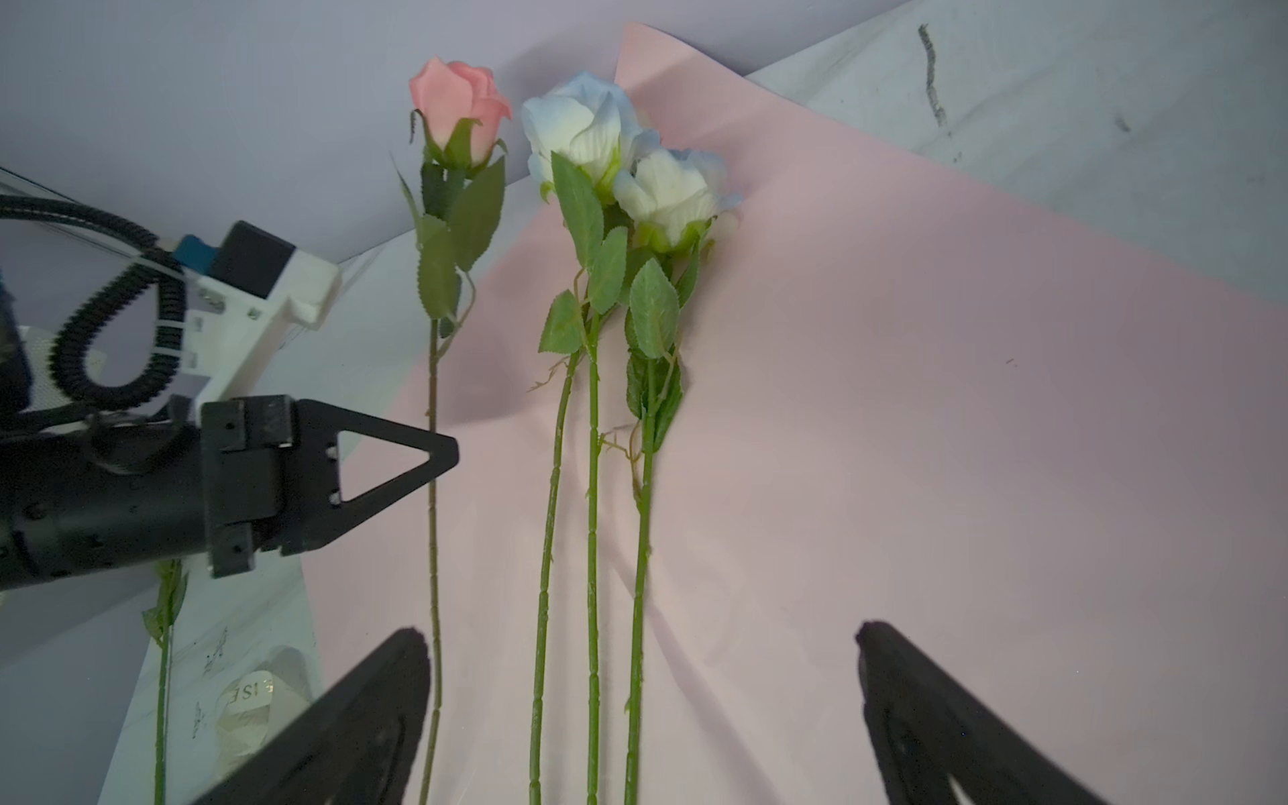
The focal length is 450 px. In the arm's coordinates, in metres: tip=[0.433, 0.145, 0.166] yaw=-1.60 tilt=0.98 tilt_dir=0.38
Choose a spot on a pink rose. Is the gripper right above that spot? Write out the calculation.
Pink rose: at (460, 104)
Where the gripper would land: (791, 617)
Gap right in the picture ≈ -0.127 m
Gap up in the picture ≈ 0.260 m
Picture right, in the arm's axes = (cos(yaw), sin(yaw)) = (cos(-1.60), sin(-1.60)) = (-0.029, -1.000)
Picture up, in the arm's axes = (-sin(yaw), cos(yaw)) = (1.000, -0.029)
Move = gap right * picture right + gap up * picture up = -0.127 * (-0.029, -1.000) + 0.260 * (1.000, -0.029) = (0.264, 0.119) m
New position = tip + move = (0.433, 0.145) + (0.264, 0.119) = (0.697, 0.264) m
Length of the move = sqrt(0.264^2 + 0.119^2) = 0.290 m
Lined up (within 0.02 m)? 0.290 >= 0.02, so no
